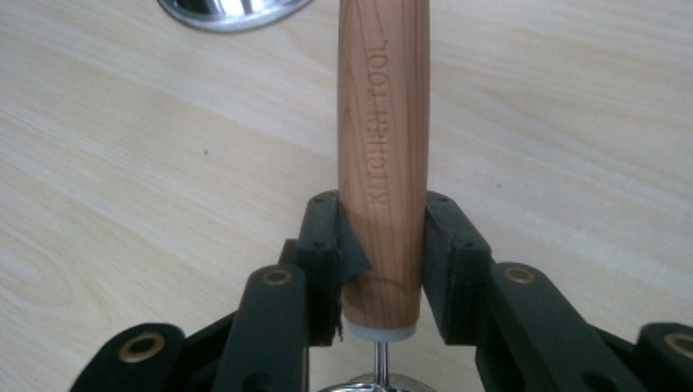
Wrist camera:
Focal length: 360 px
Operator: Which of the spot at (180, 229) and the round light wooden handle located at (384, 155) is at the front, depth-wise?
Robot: the round light wooden handle located at (384, 155)
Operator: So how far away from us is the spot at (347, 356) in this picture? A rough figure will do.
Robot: approximately 161 mm
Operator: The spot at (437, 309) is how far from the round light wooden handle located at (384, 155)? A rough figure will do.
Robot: approximately 39 mm
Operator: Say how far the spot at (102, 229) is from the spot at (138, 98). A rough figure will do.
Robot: approximately 83 mm
